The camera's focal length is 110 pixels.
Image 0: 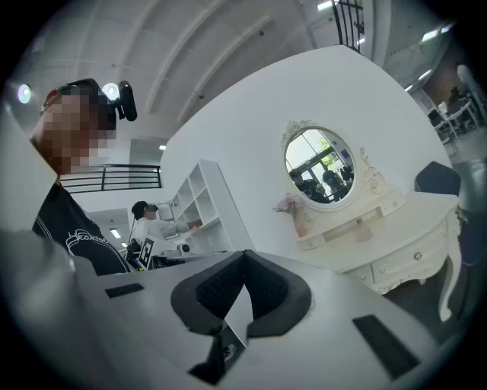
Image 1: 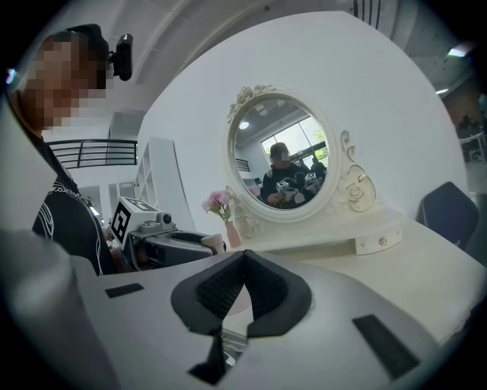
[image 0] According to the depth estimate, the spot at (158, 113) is 3.6 meters from the camera.
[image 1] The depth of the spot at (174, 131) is 1.0 meters.
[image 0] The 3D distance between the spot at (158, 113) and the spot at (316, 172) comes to 6.0 meters.
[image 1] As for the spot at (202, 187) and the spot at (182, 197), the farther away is the spot at (182, 197).
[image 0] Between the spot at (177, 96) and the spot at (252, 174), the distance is 5.2 meters.
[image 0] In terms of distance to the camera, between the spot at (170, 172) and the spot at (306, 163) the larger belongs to the spot at (170, 172).
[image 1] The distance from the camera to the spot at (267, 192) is 0.6 meters.
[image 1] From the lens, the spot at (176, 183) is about 1.0 meters away.
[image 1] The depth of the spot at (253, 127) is 0.5 meters.
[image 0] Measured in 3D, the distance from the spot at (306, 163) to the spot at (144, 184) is 3.8 meters.
